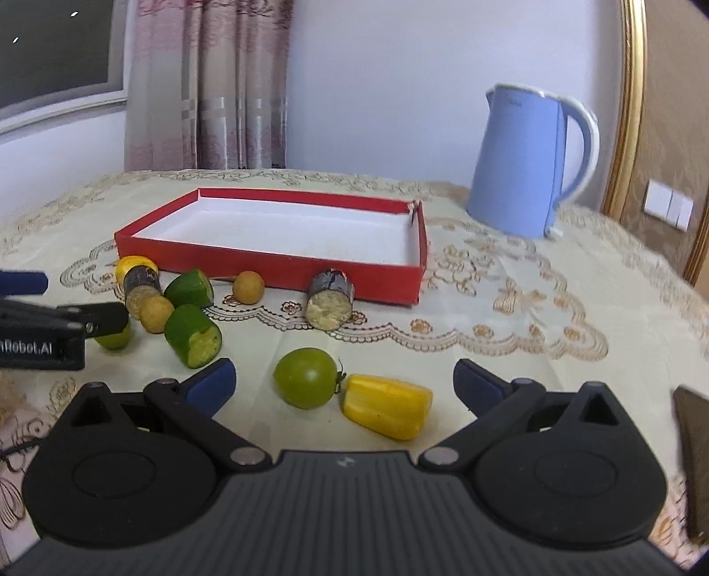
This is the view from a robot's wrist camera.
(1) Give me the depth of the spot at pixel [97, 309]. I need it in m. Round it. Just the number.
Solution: 0.14
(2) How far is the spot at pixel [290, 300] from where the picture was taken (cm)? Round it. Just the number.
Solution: 27
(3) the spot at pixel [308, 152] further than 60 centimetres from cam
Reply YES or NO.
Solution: YES.
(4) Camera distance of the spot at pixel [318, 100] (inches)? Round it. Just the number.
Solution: 48
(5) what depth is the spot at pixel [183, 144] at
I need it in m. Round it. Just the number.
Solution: 0.88
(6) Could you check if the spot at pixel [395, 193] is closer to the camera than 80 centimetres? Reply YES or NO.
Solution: YES.
